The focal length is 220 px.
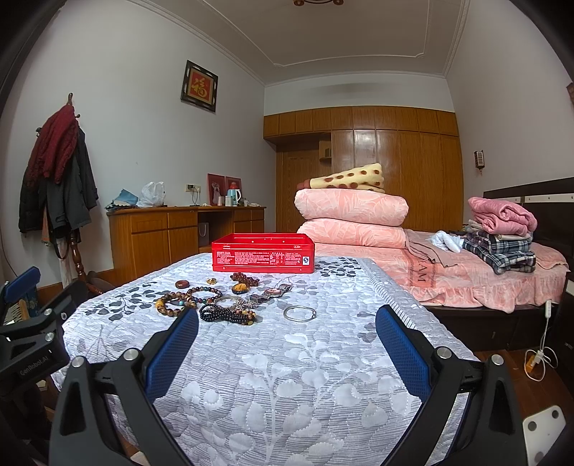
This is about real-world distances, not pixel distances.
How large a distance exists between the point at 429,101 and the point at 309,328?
433.5 cm

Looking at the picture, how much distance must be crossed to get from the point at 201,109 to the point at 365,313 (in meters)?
3.137

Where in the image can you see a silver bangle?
[300,314]

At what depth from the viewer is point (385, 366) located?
0.175 meters

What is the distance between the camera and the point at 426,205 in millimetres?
3025

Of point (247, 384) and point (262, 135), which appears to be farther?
point (262, 135)

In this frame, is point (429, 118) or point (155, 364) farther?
point (429, 118)

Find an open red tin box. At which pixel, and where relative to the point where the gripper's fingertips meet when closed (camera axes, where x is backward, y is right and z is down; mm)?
(263, 253), offset (-371, -55, -16)

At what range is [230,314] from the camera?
0.281m

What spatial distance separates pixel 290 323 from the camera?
27.9 centimetres

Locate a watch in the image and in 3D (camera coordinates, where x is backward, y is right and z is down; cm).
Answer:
[273,294], at (-36.8, -2.3, 8.5)

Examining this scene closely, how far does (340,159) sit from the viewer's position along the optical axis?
3476 mm

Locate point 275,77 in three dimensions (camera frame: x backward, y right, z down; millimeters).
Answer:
(-3514, -226, -3350)

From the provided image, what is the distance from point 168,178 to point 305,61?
3123 mm

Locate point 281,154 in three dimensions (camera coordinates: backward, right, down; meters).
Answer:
(-4.448, -0.125, -1.916)

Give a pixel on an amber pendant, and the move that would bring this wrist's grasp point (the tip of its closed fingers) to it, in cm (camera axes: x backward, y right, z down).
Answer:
[239,288], offset (-26.1, -8.7, 4.3)

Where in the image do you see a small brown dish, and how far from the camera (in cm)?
[182, 284], 38.7 cm

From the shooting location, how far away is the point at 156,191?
1.665 metres

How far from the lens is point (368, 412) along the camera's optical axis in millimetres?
125

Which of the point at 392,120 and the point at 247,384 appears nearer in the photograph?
the point at 247,384

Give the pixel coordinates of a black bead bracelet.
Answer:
(219, 314)

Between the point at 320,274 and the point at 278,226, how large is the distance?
4195mm

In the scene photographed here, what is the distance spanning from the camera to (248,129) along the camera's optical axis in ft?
11.479
